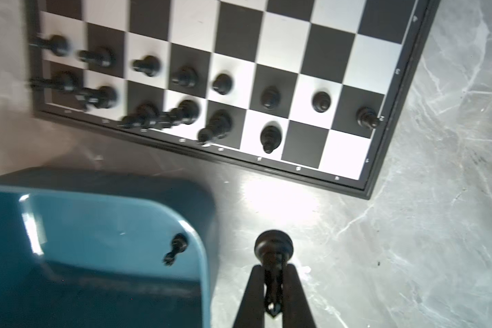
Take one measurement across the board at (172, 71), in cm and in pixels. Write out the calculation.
Actual span ~ 32.0 cm
Edge pixels: (31, 71), (414, 71)
Apparent span = 414 - 31 = 383 px
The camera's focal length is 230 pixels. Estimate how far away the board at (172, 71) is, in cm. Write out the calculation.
Distance from the camera = focal length * actual span / apparent span = 230 * 32.0 / 383 = 19.2 cm
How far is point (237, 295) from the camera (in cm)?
27.5
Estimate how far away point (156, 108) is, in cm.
20.1
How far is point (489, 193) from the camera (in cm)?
22.0
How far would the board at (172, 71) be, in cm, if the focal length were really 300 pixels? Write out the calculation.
Distance from the camera = focal length * actual span / apparent span = 300 * 32.0 / 383 = 25.1 cm
